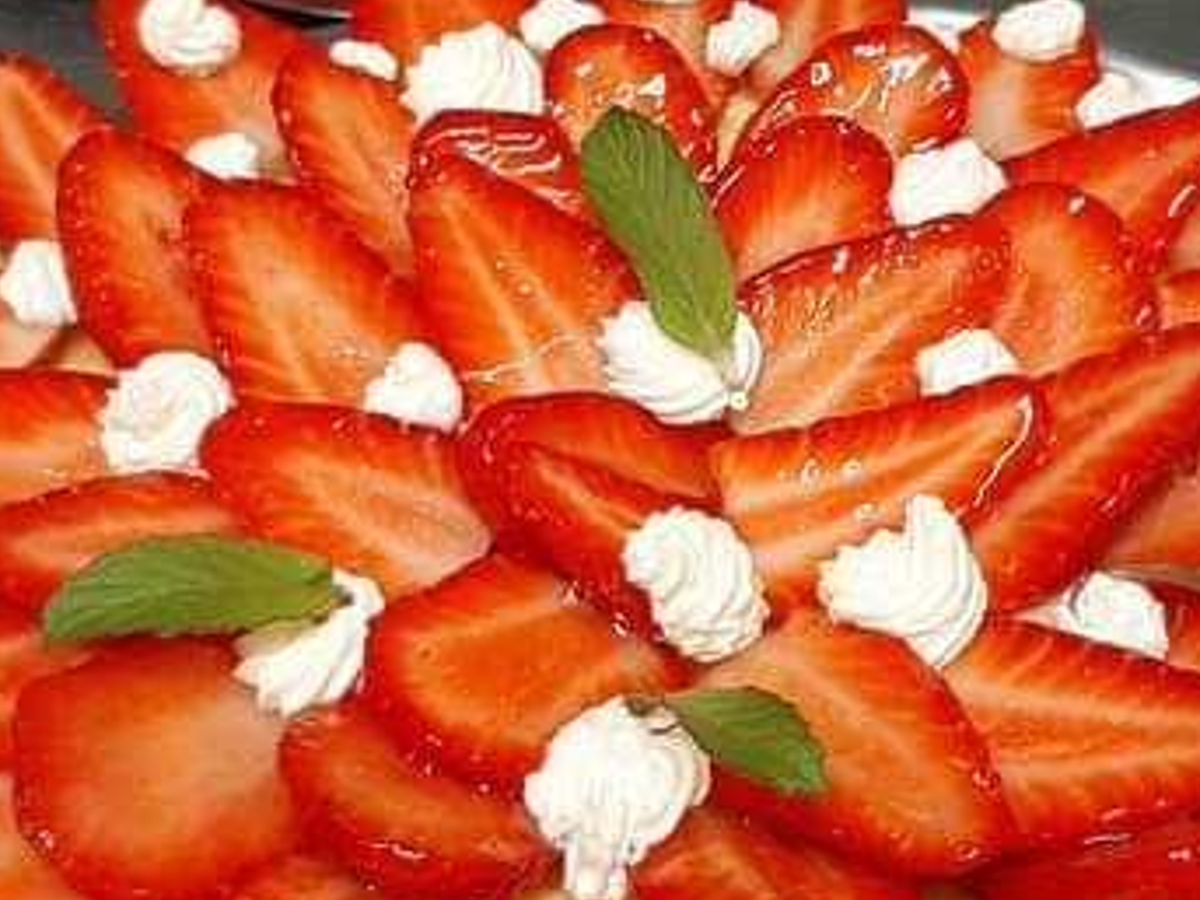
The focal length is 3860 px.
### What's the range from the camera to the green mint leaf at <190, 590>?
The green mint leaf at <190, 590> sits about 43.5 cm away.

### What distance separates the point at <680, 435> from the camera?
Estimated at 46.0 cm.

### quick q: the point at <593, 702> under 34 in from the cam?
Yes

